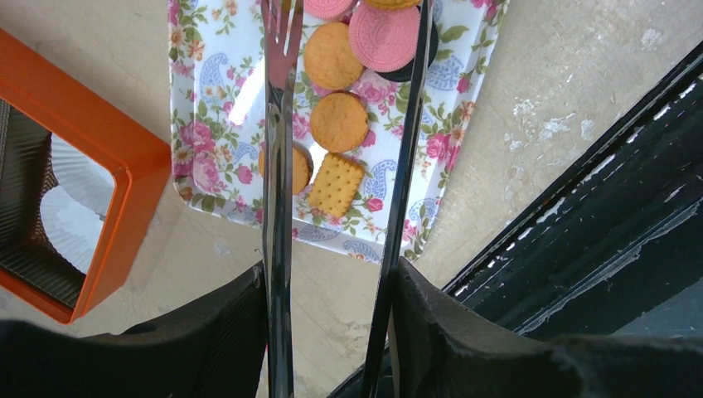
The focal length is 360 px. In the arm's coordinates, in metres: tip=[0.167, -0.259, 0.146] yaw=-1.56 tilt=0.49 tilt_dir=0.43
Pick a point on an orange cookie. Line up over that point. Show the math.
Orange cookie: pixel (332, 65)
Spot straight below the gripper: (382, 170)
Error right in the image ≈ -0.034 m
Error up in the image ≈ 0.073 m
Image right, in the arm's axes = (cos(yaw), sin(yaw)) = (cos(-1.56), sin(-1.56)) = (0.011, -1.000)
Image up, in the arm's axes = (-sin(yaw), cos(yaw)) = (1.000, 0.011)
Move = error right · image right + error up · image up = -0.034 · (0.011, -1.000) + 0.073 · (1.000, 0.011) = (0.073, 0.035) m
Goal = tip + move = (0.167, -0.259) + (0.073, 0.035) = (0.240, -0.224) m
Length of the move = √(0.073² + 0.035²) = 0.081 m
Lined up already (within 0.02 m)? 0.081 ≥ 0.02, so no
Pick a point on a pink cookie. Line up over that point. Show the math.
Pink cookie: pixel (384, 31)
Spot straight below the gripper: (382, 170)
Error right in the image ≈ 0.001 m
Error up in the image ≈ 0.093 m
Image right, in the arm's axes = (cos(yaw), sin(yaw)) = (cos(-1.56), sin(-1.56)) = (0.011, -1.000)
Image up, in the arm's axes = (-sin(yaw), cos(yaw)) = (1.000, 0.011)
Move = error right · image right + error up · image up = 0.001 · (0.011, -1.000) + 0.093 · (1.000, 0.011) = (0.093, 0.000) m
Goal = tip + move = (0.167, -0.259) + (0.093, 0.000) = (0.260, -0.259) m
Length of the move = √(0.093² + 0.000²) = 0.093 m
Lined up already (within 0.02 m)? 0.093 ≥ 0.02, so no
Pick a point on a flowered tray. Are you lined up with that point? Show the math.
Flowered tray: pixel (215, 29)
Spot straight below the gripper: (382, 170)
Error right in the image ≈ -0.122 m
Error up in the image ≈ 0.096 m
Image right, in the arm's axes = (cos(yaw), sin(yaw)) = (cos(-1.56), sin(-1.56)) = (0.011, -1.000)
Image up, in the arm's axes = (-sin(yaw), cos(yaw)) = (1.000, 0.011)
Move = error right · image right + error up · image up = -0.122 · (0.011, -1.000) + 0.096 · (1.000, 0.011) = (0.095, 0.123) m
Goal = tip + move = (0.167, -0.259) + (0.095, 0.123) = (0.262, -0.136) m
Length of the move = √(0.095² + 0.123²) = 0.155 m
Lined up (within 0.02 m)? 0.155 ≥ 0.02, so no
